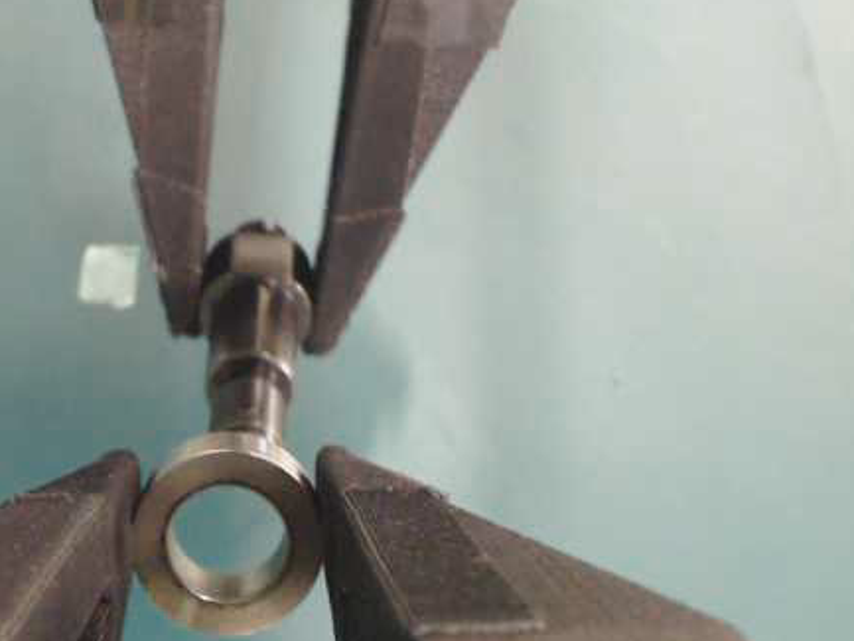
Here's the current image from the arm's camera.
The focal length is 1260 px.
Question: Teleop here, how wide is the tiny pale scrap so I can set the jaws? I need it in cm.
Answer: About 1.1 centimetres.

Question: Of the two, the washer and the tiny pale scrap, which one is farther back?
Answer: The tiny pale scrap.

